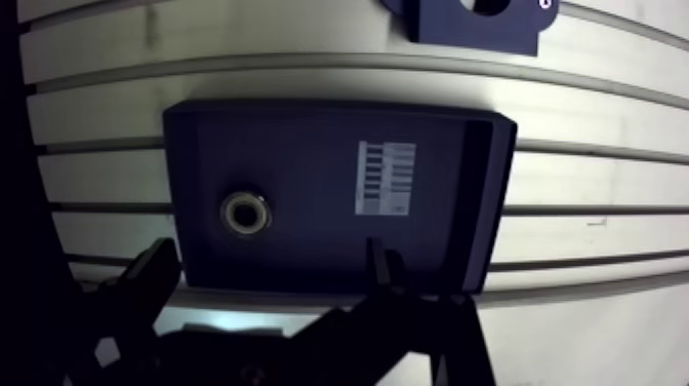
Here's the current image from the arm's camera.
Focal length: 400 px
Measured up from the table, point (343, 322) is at 0.16 meters.
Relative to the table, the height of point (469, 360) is 0.18 meters.
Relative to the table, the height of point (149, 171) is 0.00 meters.
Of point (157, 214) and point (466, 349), point (157, 214) is lower.
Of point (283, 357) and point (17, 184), point (283, 357) is higher.
